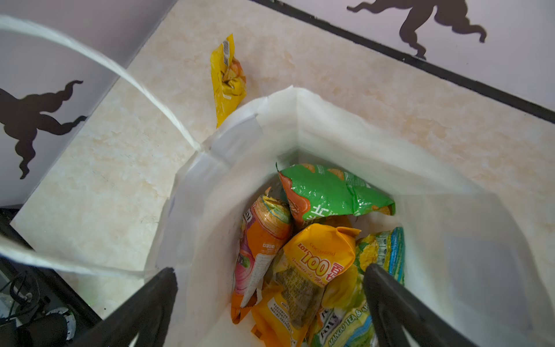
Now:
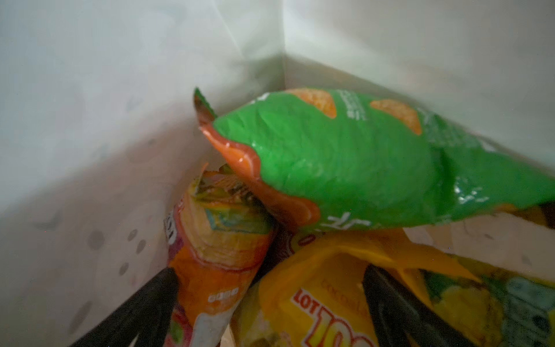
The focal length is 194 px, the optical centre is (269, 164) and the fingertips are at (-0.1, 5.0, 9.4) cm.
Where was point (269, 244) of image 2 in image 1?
[288, 230]
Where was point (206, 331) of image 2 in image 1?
[260, 262]
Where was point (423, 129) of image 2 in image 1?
[345, 179]
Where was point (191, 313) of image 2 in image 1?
[254, 253]
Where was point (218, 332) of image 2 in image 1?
[265, 264]
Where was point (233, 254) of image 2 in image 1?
[274, 227]
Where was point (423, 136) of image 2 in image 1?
[344, 181]
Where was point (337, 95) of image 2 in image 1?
[316, 166]
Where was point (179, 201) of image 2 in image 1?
[253, 204]
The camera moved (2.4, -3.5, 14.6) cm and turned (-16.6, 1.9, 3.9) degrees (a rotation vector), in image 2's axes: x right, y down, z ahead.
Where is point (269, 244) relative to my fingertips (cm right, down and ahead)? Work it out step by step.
Same point in image 1: (288, 230)
Lens distortion: small
Corrected for the turn = (288, 230) rotated by (16.6, -1.9, -3.9) degrees = (283, 170)
Shift in y = 170 - 244 = -74 px
Pixels from centre = 170 - 164 = 6 px
Depth = (focal length * move down - pixels from centre * move ahead) / shift = (194 * (-3.5) - 6 * 14.6) / (-74) = (-679 - 87.6) / (-74) = -766.6 / (-74) = 10.4 cm
Right of the camera ≈ 0.0 cm
Down from the camera ≈ 4.0 cm
From the fingertips = (right, down, depth) - fingertips = (0.0, 4.0, 10.4) - (-0.1, 5.0, 9.4) = (0.1, -1.0, 1.0) cm
Between the fingers? maybe
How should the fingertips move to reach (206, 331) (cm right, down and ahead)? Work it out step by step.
Same point in image 1: (260, 262)
Lens distortion: small
Corrected for the turn = (260, 262) rotated by (16.6, -1.9, -3.9) degrees = (259, 200)
Shift in y = 200 - 331 = -131 px
Pixels from centre = 200 - 164 = 36 px
Depth = (focal length * move down - pixels from centre * move ahead) / shift = (194 * (-3.5) - 36 * 14.6) / (-131) = (-679 - 525.6) / (-131) = -1204.6 / (-131) = 9.2 cm
Right of the camera ≈ -3.0 cm
Down from the camera ≈ 7.4 cm
From the fingertips = (right, down, depth) - fingertips = (-3.0, 7.4, 9.2) - (-0.1, 5.0, 9.4) = (-2.9, 2.4, -0.2) cm
Between the fingers? no
